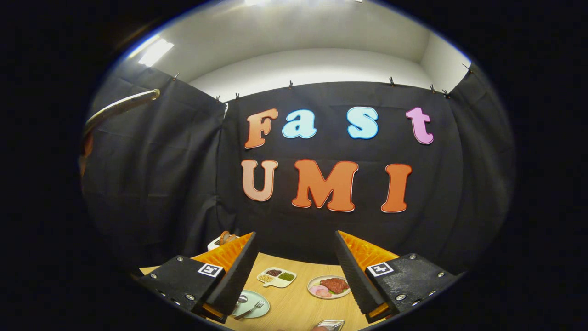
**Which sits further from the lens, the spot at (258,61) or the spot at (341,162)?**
Probably the spot at (258,61).

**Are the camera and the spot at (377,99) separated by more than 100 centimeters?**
No

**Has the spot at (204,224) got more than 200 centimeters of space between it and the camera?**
No

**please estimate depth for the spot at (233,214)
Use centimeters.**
The depth is 105.2 centimeters.

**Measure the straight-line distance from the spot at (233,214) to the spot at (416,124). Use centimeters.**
Somewhere around 140.7 centimeters.

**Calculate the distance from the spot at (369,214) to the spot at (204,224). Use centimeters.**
That's roughly 114.3 centimeters.

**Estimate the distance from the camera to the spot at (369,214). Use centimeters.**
68.0 centimeters from the camera.

